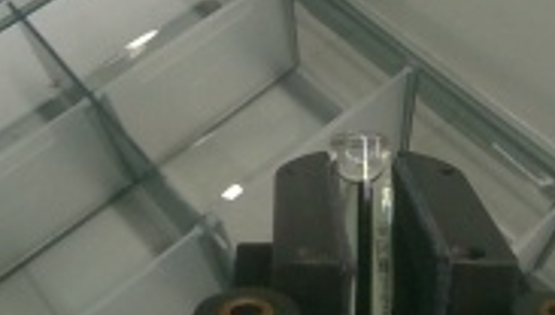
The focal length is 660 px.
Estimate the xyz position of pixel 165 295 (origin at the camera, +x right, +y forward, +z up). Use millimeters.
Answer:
(-25, 149, -31)

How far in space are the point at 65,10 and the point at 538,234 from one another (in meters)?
0.148

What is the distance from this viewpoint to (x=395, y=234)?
9.2 cm

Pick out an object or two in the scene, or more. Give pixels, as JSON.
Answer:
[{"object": "thin clear rod", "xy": [359, 155]}]

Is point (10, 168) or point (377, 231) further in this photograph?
point (10, 168)

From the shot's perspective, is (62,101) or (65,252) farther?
(62,101)

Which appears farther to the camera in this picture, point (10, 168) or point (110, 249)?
point (110, 249)

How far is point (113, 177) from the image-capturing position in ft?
0.619

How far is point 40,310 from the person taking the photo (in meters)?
0.180

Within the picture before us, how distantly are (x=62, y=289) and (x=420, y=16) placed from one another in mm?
141

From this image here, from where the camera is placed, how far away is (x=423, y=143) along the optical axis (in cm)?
19.5

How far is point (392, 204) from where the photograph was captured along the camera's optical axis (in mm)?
94

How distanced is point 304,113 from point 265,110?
1.3 centimetres

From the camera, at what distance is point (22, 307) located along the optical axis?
0.593ft

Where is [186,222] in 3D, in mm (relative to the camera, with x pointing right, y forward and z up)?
(-25, 184, -18)

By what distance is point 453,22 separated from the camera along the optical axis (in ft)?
0.720

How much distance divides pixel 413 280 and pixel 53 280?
5.13 inches

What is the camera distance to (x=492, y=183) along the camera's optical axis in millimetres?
186
